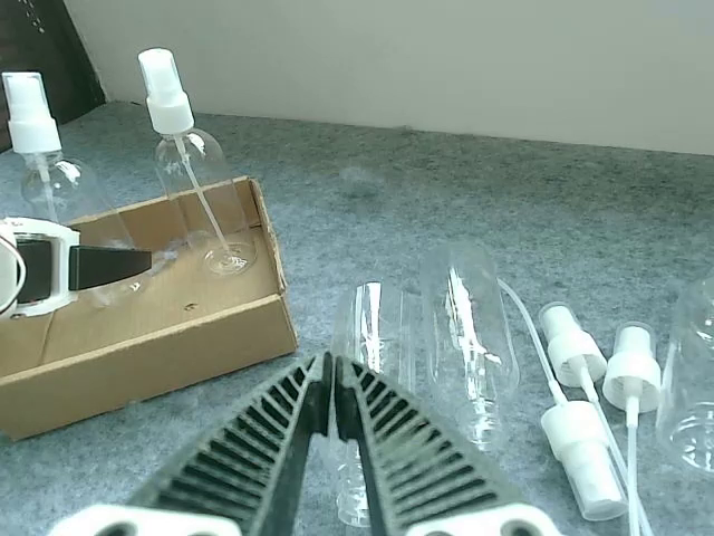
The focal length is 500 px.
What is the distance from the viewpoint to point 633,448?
0.202 meters

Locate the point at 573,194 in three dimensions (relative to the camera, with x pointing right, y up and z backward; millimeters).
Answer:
(149, 54, -367)

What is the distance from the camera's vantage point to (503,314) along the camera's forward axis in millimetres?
250

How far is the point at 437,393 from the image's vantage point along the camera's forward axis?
0.762 feet

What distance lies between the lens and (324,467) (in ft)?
0.743

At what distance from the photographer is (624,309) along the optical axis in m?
0.274

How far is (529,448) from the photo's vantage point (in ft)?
0.718

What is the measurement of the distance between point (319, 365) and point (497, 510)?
6.2 cm

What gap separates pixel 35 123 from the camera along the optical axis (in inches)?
10.59

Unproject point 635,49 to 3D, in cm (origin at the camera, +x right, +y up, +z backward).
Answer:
(19.2, 15.8, -36.3)

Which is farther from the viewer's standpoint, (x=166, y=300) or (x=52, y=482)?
(x=166, y=300)

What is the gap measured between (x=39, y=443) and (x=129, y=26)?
0.503 meters

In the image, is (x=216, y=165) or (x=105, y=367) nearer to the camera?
(x=105, y=367)

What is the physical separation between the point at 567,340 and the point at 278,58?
16.24 inches

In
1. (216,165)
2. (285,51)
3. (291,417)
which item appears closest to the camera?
(291,417)

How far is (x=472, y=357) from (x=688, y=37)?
288 millimetres

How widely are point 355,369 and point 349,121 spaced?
43.3 cm

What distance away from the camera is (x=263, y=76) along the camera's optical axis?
535 millimetres

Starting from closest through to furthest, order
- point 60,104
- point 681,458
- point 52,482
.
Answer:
point 681,458 < point 52,482 < point 60,104

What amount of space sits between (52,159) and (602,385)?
12.34 inches

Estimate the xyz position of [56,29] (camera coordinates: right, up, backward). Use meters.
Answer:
(-0.378, 0.288, -0.603)

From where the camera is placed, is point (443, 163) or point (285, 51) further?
point (285, 51)

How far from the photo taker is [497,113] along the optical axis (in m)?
0.442
